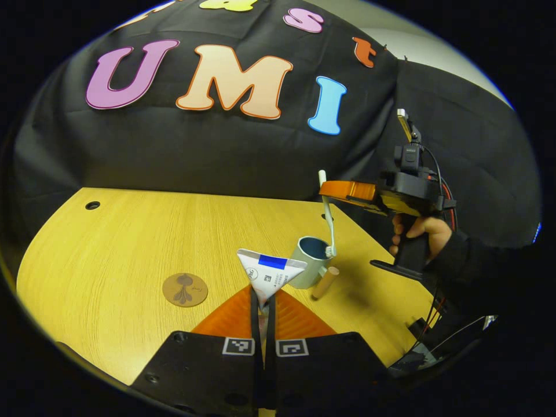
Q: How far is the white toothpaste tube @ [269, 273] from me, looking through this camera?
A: Roughly 12.8 cm.
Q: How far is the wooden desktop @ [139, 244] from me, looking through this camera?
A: Roughly 31.4 cm.
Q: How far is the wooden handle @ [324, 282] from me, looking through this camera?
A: Roughly 28.3 cm.
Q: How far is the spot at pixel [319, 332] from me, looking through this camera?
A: Roughly 7.9 cm.
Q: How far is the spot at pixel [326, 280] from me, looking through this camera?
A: Roughly 27.9 cm.
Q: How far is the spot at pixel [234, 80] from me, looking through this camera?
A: Roughly 43.6 cm.
